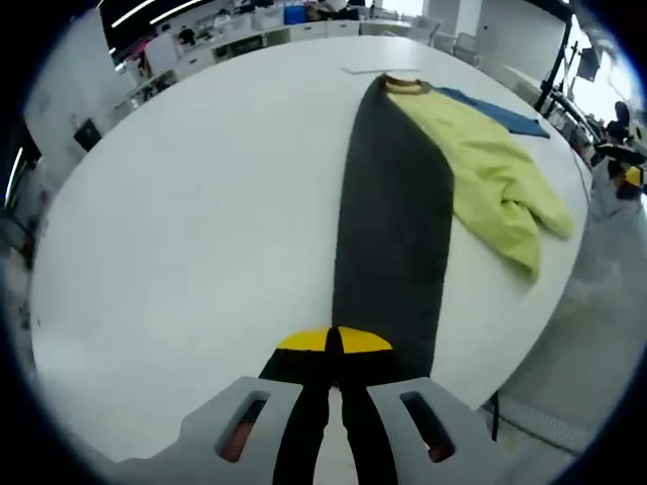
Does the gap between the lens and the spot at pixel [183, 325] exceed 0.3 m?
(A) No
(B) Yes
(A)
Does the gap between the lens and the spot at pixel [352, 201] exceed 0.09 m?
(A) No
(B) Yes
(B)
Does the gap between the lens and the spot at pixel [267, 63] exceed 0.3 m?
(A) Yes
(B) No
(A)
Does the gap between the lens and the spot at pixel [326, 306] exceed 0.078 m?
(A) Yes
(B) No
(A)
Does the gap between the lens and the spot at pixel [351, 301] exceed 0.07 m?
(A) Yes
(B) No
(A)
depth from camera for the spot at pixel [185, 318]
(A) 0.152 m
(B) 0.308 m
(A)
